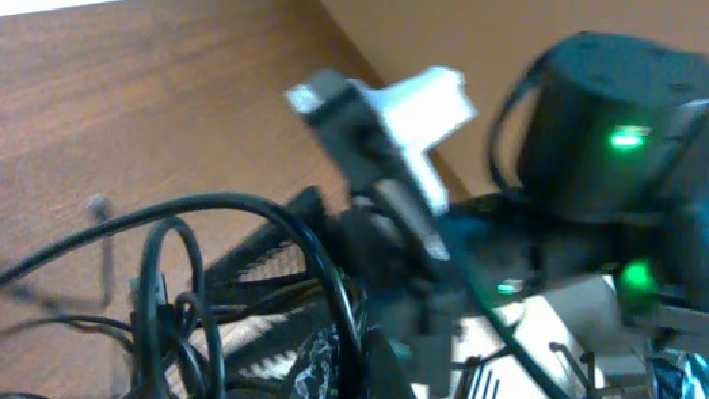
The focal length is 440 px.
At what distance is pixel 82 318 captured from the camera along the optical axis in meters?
0.391

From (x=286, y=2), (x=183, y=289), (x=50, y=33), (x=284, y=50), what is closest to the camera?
(x=183, y=289)

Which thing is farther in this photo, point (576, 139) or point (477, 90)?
point (477, 90)

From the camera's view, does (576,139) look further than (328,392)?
Yes

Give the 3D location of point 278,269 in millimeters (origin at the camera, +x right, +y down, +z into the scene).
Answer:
(-36, 33, 209)

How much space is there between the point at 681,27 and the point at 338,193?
58.4cm

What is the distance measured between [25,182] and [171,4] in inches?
13.97

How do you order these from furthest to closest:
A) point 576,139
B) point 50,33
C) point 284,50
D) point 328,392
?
point 284,50, point 50,33, point 576,139, point 328,392

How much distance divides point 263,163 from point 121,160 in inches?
7.41

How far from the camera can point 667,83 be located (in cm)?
15.7

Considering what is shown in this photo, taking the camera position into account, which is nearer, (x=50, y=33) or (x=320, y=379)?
(x=320, y=379)

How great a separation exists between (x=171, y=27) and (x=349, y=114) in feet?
1.874

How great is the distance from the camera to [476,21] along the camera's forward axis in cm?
80.3

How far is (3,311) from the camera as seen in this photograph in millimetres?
356

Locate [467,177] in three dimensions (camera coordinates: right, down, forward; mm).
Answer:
(247, -49, 964)

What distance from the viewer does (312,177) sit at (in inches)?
26.48

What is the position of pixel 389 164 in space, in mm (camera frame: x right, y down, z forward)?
(13, -13, 164)

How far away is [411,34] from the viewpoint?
2.858ft

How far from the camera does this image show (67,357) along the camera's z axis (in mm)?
371

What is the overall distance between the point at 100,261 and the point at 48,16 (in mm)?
300

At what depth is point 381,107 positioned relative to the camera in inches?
5.99

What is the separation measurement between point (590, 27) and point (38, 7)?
0.786 meters

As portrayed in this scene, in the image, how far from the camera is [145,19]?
1.951ft
